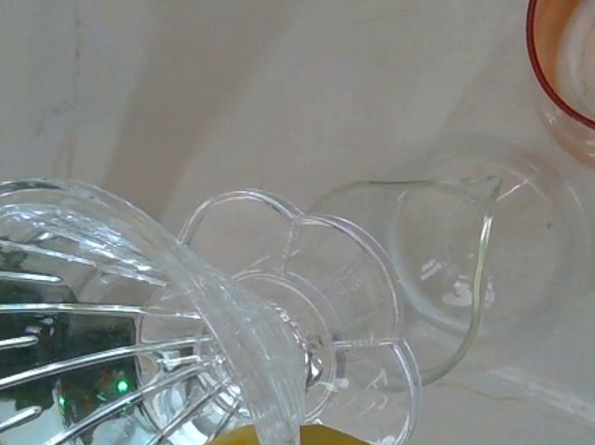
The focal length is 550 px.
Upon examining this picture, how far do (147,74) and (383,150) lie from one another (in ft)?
0.652

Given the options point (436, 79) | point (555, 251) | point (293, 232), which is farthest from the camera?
point (293, 232)

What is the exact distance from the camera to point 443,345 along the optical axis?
0.962 feet

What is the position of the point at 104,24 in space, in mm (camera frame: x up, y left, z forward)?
(153, 149, 426)

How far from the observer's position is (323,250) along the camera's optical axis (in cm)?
33.0

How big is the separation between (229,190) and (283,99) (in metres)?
0.072

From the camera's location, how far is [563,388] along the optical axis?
260mm

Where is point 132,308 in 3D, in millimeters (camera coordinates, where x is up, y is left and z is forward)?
(-20, 39, 126)

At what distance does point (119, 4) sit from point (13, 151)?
0.661 feet

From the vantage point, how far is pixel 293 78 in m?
0.332

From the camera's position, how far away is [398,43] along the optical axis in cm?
29.3

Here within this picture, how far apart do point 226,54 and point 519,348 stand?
9.80 inches

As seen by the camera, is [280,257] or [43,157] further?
[43,157]

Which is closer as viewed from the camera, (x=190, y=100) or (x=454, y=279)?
(x=454, y=279)

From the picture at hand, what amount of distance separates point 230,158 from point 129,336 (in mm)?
249

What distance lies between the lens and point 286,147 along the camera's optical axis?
1.115 ft

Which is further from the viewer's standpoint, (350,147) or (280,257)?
(280,257)

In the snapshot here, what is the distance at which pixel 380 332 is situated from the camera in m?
0.307

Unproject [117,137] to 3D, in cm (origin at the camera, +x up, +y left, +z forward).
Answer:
(6.6, 14.2, 43.1)

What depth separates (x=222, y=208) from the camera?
14.71 inches

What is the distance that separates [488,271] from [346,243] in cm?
8.3

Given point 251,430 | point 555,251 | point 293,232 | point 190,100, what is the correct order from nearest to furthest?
1. point 251,430
2. point 555,251
3. point 293,232
4. point 190,100

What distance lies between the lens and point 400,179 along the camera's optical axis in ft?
0.982
